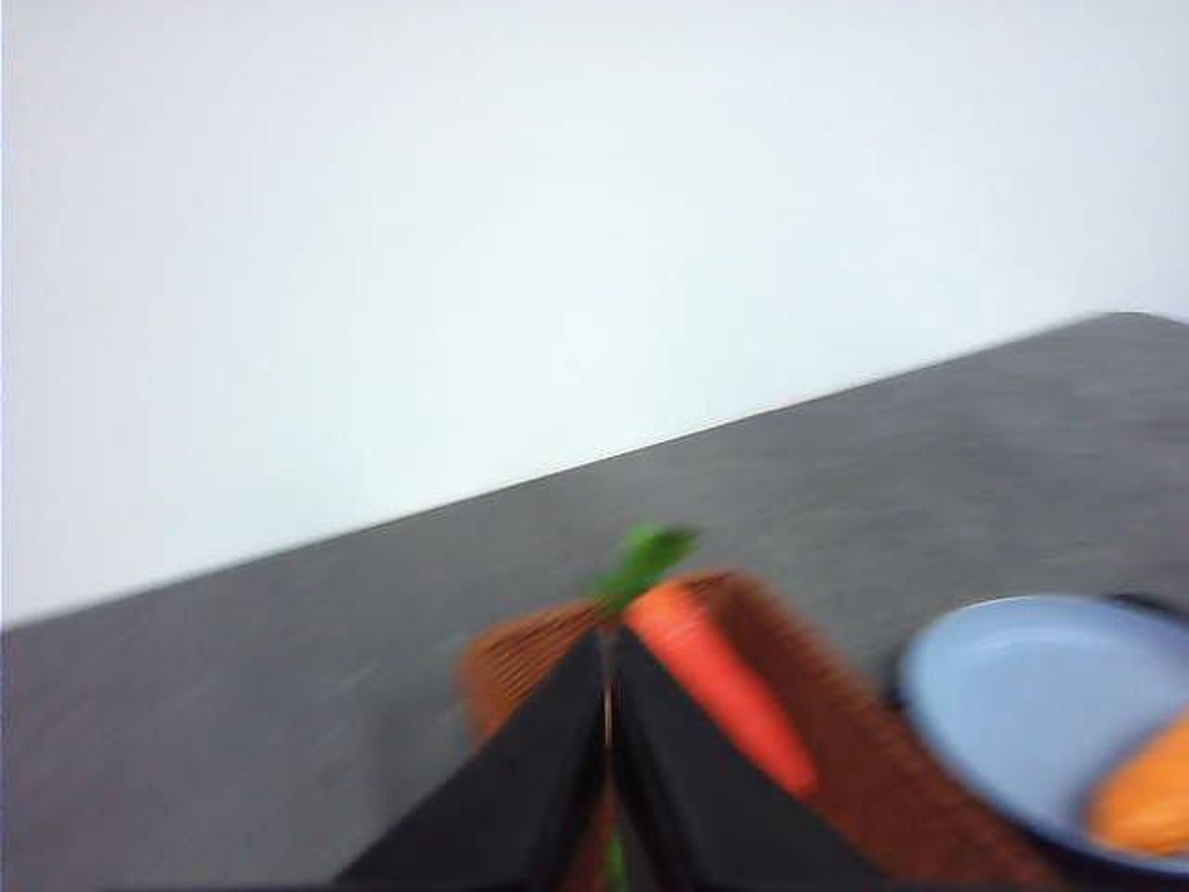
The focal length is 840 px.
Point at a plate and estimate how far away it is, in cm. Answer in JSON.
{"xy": [1033, 692], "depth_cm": 51.7}
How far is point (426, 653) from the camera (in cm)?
60.9
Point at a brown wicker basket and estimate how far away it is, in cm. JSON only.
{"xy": [885, 794], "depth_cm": 41.0}
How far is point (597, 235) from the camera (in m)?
0.75
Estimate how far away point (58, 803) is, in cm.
51.2
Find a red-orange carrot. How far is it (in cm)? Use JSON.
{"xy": [666, 614], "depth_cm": 49.7}
